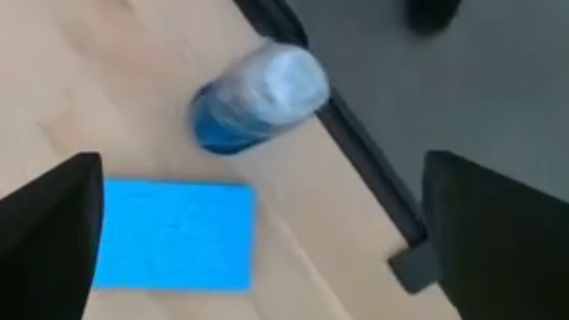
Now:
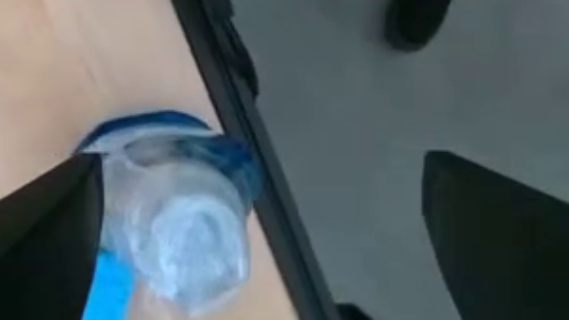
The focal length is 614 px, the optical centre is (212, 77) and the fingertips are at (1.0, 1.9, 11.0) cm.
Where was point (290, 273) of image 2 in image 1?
[369, 176]
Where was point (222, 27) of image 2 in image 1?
out of view
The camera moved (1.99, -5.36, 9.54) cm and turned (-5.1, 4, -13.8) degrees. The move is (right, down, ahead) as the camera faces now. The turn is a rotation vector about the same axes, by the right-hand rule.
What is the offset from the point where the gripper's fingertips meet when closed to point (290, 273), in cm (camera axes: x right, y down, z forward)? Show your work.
Match in image 1: (369, 176)
Lens distortion: small
With the camera's turn undone = (369, 176) rotated by (5.1, -4, 13.8) degrees = (302, 149)
Parallax in y = 149 − 273 = -124 px
Pixels from centre = 149 − 77 = 72 px
Depth = (focal length × move down − pixels from centre × move ahead) ÷ parallax = (614 × (-5.36) − 72 × 9.54) ÷ (-124) = (-3291.04 − 686.88) ÷ (-124) = -3977.92 ÷ (-124) = 32.1 cm
Right of the camera = (x − centre x) × depth ÷ focal length = (290 − 212) × 32.1 ÷ 614 = 4.1 cm
Down from the camera = (y − centre y) × depth ÷ focal length = (273 − 77) × 32.1 ÷ 614 = 10.2 cm
From the fingertips = (right, down, depth) − fingertips = (4.1, 10.2, 32.1) − (1.0, 1.9, 11.0) = (3.1, 8.3, 21.1) cm
Would closing now pinch that exact spot? no
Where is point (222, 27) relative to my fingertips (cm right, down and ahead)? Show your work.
Match in image 1: out of view, so can't triangulate
Depth by eye ≈ 28.8 cm
Right of the camera = (x − centre x) × depth ÷ focal length = (222 − 212) × 28.8 ÷ 614 = 0.5 cm
Down from the camera = (y − centre y) × depth ÷ focal length = (27 − 77) × 28.8 ÷ 614 = -2.3 cm
From the fingertips = (right, down, depth) − fingertips = (0.5, -2.3, 28.8) − (1.0, 1.9, 11.0) = (-0.5, -4.2, 17.8) cm
Would closing now pinch that exact spot? no
